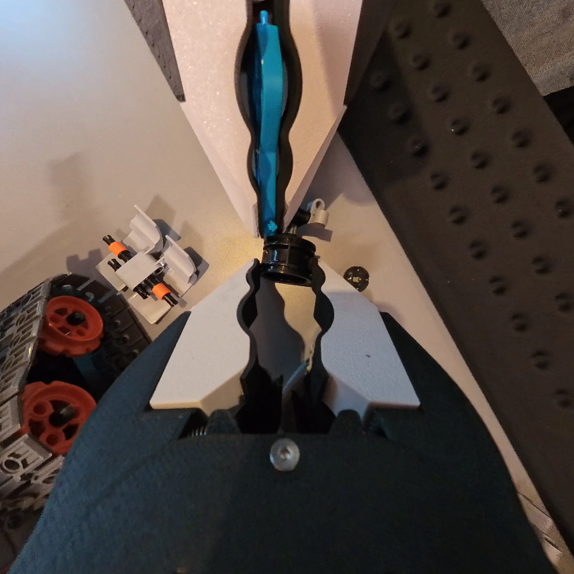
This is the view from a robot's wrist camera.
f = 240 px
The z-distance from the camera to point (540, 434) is 127 mm.
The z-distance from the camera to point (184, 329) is 85 mm.
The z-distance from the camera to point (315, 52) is 84 mm.
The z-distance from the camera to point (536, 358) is 125 mm.
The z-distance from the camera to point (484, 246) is 130 mm.
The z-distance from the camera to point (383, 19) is 82 mm.
